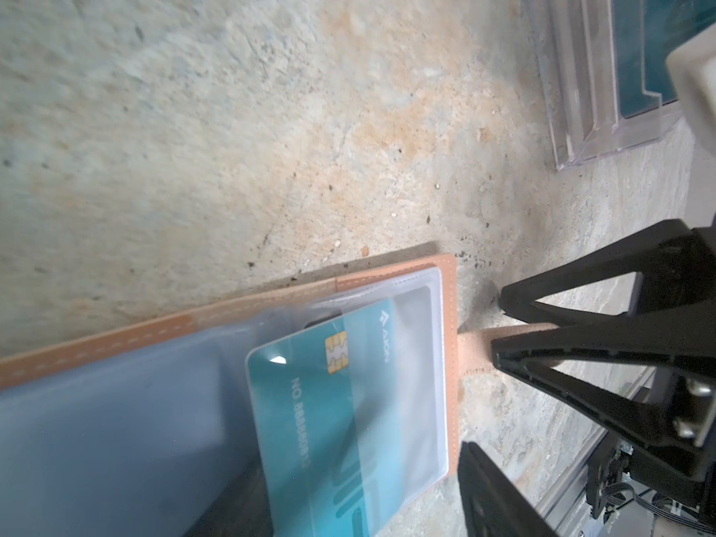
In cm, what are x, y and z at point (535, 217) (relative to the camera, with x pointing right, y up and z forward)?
(11.1, 2.9, 18.4)

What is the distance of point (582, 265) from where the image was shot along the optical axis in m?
0.14

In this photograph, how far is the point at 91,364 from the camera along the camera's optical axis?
6.8cm

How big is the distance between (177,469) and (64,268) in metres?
0.05

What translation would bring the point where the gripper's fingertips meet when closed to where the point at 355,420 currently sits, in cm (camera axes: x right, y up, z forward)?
(-0.4, 0.5, 1.3)

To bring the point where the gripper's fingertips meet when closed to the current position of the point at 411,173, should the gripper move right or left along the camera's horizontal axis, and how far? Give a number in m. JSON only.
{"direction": "right", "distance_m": 0.018}

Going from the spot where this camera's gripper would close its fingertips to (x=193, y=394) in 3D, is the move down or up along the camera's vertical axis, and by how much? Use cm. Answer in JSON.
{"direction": "up", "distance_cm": 2.6}

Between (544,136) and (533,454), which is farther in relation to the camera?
(533,454)

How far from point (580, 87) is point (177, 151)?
0.25 m

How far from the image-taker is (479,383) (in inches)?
6.48

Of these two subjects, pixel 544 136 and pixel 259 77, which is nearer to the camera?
pixel 259 77

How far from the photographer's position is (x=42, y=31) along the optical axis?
0.215 feet

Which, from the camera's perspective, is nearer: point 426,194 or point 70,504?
point 70,504

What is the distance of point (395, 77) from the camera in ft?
0.38

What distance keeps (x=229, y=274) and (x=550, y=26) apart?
0.706 ft

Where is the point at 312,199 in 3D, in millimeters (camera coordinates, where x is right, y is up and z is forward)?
(-15, 20, 100)

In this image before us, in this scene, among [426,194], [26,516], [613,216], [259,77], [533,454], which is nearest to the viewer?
[26,516]

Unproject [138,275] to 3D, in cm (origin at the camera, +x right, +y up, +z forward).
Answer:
(-5.4, -0.2, 7.6)

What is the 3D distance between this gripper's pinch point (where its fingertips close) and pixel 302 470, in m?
0.02

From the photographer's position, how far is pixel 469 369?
0.505 ft

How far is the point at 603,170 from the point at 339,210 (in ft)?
0.84

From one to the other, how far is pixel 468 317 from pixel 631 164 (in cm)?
27.0

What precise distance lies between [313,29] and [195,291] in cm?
8.2

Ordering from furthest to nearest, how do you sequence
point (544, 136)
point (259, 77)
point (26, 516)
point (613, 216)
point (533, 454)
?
point (613, 216)
point (533, 454)
point (544, 136)
point (259, 77)
point (26, 516)

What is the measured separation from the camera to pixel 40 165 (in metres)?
0.07

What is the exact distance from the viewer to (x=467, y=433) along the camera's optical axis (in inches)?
6.37

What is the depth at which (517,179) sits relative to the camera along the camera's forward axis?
0.17m
